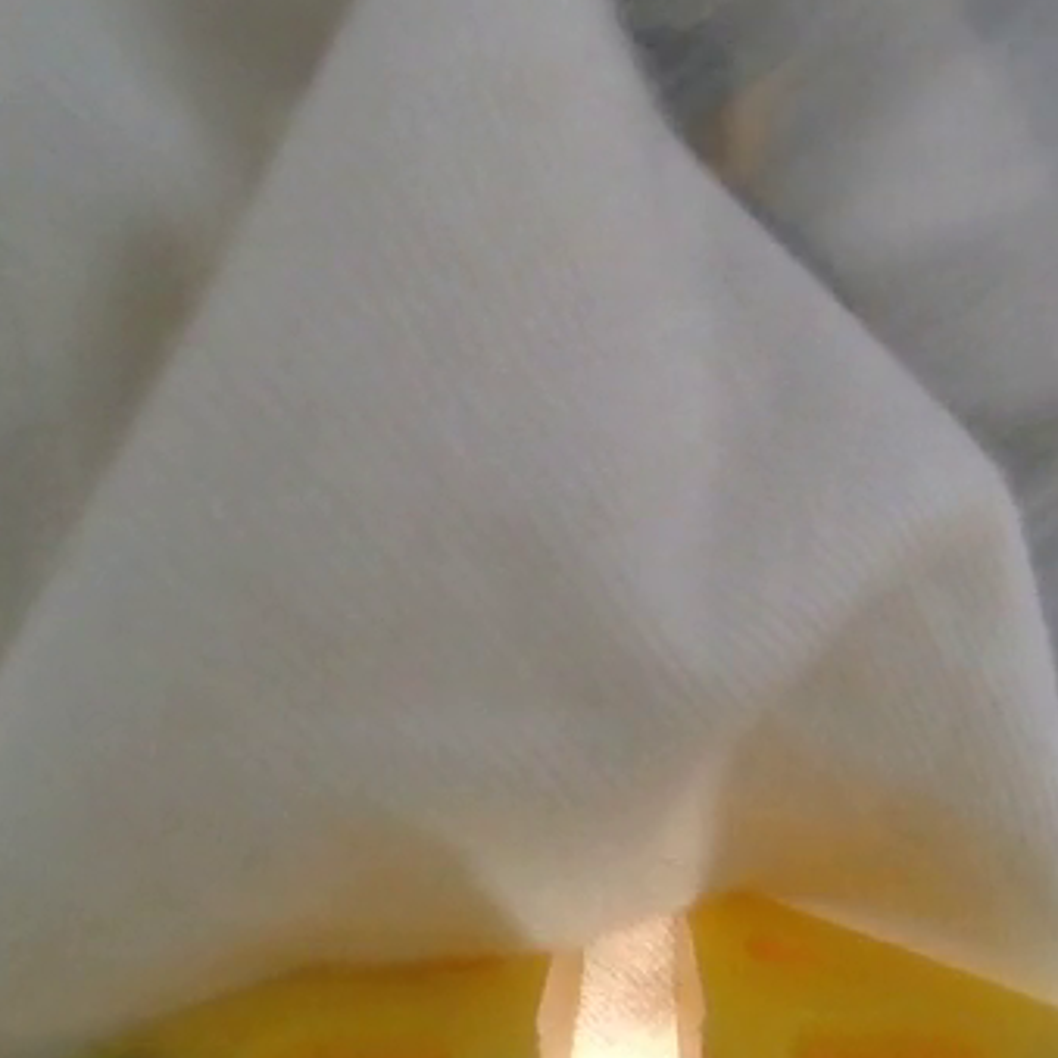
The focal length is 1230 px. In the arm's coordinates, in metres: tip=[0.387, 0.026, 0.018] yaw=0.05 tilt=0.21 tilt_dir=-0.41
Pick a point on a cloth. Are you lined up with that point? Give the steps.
Cloth: pixel (248, 494)
Spot straight below the gripper: (616, 955)
Offset right in the picture: about -0.020 m
Offset up in the picture: about 0.044 m
Picture right, in the arm's axes = (cos(yaw), sin(yaw)) = (cos(0.05), sin(0.05)) = (0.999, 0.050)
Picture up, in the arm's axes = (-sin(yaw), cos(yaw)) = (-0.050, 0.999)
Move = offset right * picture right + offset up * picture up = -0.020 * (0.999, 0.050) + 0.044 * (-0.050, 0.999) = (-0.022, 0.043) m
Goal = tip + move = (0.387, 0.026) + (-0.022, 0.043) = (0.365, 0.069) m
Length of the move = sqrt((-0.022)^2 + 0.043^2) = 0.048 m
Lined up (within 0.02 m)? 0.048 >= 0.02, so no
